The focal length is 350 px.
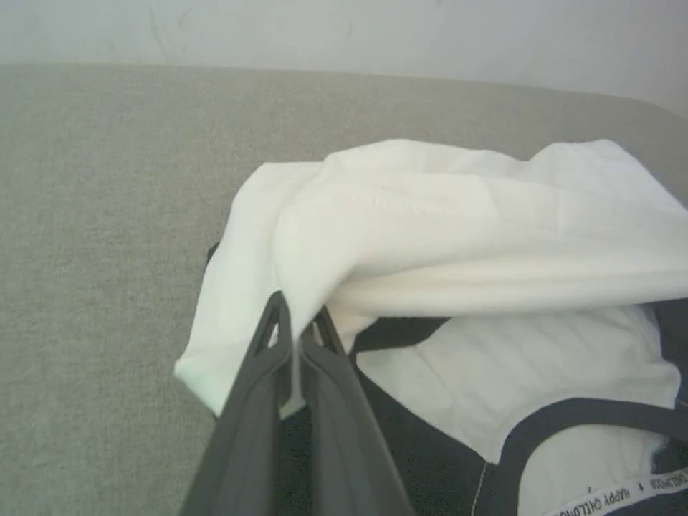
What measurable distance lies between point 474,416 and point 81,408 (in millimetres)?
178

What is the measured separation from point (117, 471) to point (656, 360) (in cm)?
28.5

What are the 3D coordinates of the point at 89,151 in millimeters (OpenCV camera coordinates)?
(-178, -75, 226)

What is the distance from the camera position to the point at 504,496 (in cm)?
15.5

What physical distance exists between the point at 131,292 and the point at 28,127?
0.182m

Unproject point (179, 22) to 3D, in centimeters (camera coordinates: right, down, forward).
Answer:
(-21.5, -30.9, 42.8)

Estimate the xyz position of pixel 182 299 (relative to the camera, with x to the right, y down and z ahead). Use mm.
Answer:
(-84, 22, 176)

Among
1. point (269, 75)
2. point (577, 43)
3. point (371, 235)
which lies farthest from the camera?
point (577, 43)

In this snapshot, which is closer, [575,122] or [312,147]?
[312,147]

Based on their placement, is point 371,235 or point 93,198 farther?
point 93,198

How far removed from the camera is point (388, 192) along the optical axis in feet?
0.458

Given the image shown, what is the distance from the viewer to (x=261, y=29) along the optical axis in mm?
468

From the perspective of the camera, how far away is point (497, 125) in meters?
0.336

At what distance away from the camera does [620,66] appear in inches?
28.52

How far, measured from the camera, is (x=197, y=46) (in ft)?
1.503

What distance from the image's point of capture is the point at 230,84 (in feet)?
1.001

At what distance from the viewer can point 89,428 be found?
139mm

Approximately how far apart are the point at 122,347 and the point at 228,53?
466 mm

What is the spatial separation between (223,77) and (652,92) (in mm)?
963

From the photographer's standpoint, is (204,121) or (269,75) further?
(269,75)

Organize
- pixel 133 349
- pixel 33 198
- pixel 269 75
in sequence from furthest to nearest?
pixel 269 75 > pixel 33 198 > pixel 133 349

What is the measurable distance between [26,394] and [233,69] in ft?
1.005

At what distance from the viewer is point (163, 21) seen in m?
0.421
